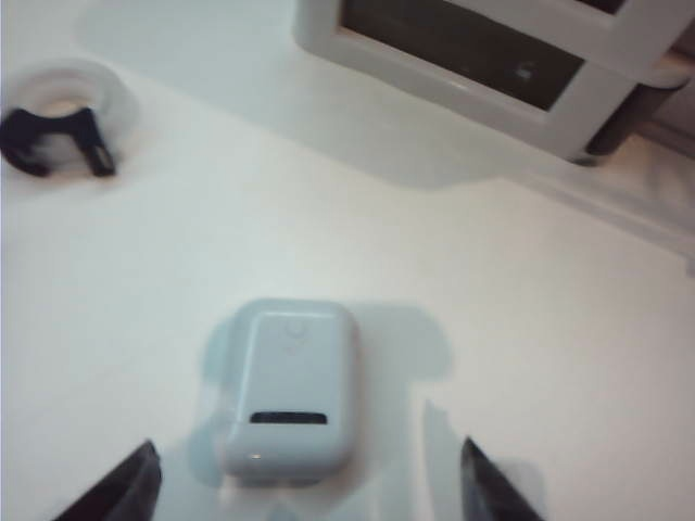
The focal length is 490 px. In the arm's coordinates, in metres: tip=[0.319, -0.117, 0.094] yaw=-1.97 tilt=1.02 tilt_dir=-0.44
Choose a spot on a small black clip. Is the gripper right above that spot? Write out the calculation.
Small black clip: at (23, 127)
Where the gripper would land: (306, 482)
Error right in the image ≈ -0.108 m
Error up in the image ≈ 0.111 m
Image right, in the arm's axes = (cos(yaw), sin(yaw)) = (cos(-1.97), sin(-1.97)) = (-0.389, -0.921)
Image up, in the arm's axes = (-sin(yaw), cos(yaw)) = (0.921, -0.389)
Move = error right × image right + error up × image up = -0.108 × (-0.389, -0.921) + 0.111 × (0.921, -0.389) = (0.144, 0.056) m
Target = tip + move = (0.319, -0.117) + (0.144, 0.056) = (0.463, -0.061) m
Distance to move = √(0.144² + 0.056²) = 0.155 m
Lined up (within 0.02 m)? 0.155 ≥ 0.02, so no
